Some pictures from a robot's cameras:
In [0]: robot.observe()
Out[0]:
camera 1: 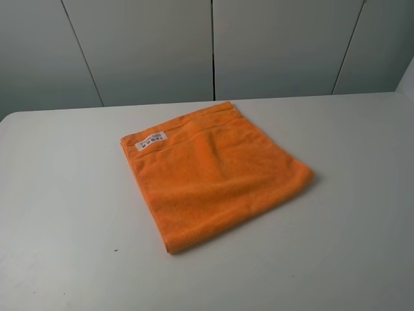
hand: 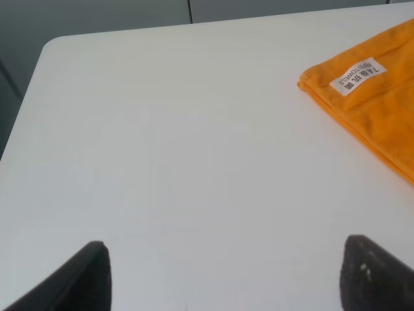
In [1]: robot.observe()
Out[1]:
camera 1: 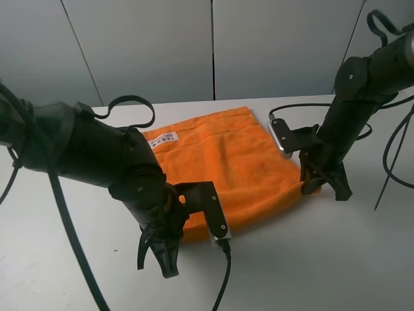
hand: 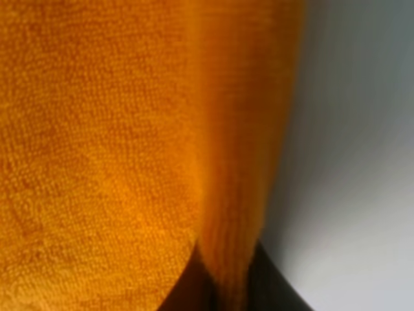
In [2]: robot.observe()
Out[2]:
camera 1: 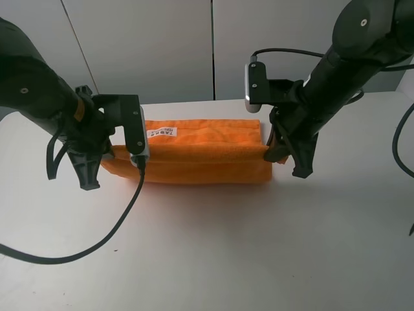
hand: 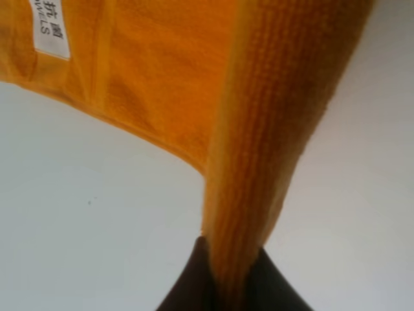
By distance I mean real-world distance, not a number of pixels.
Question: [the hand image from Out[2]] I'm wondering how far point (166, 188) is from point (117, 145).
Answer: ~2.2 inches

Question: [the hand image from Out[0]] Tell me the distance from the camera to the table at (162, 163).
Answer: ~18.7 inches

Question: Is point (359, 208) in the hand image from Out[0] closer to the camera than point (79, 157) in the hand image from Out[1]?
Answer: no

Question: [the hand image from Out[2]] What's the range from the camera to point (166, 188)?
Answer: ~12.4 inches

